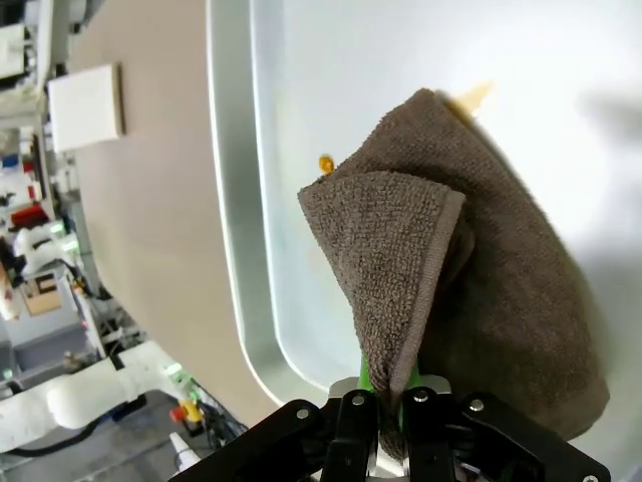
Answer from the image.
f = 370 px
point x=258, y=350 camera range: 10.7 in
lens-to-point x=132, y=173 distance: 16.9 in
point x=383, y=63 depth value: 6.2 in
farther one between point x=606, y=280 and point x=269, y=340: point x=269, y=340
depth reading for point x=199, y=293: 14.6 in
